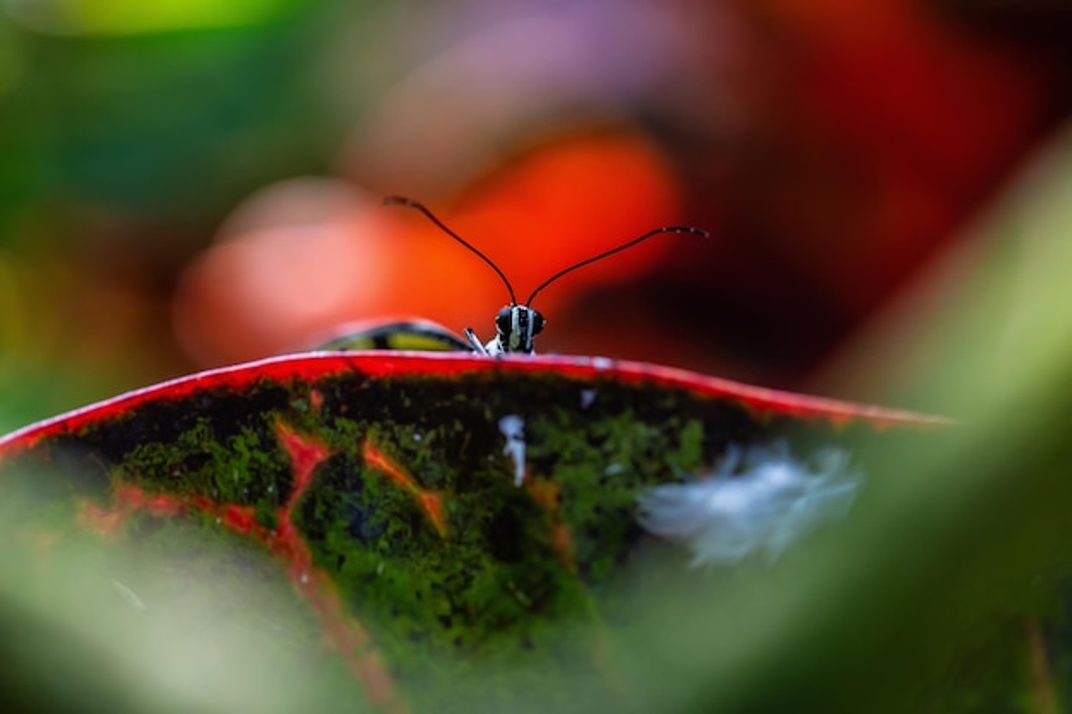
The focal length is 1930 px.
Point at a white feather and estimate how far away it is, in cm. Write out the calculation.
Pixel: (750, 502)
Edge pixels: (643, 526), (860, 476)
Span in pixels = sqrt((860 - 643)**2 + (526 - 476)**2) = 223 px
True span ~ 1.8 cm
Depth = focal length * true span / span in pixels = 1930 * 1.8 / 223 = 15.6 cm
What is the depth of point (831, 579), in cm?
14.5
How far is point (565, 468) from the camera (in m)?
0.157
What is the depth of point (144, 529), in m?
0.158
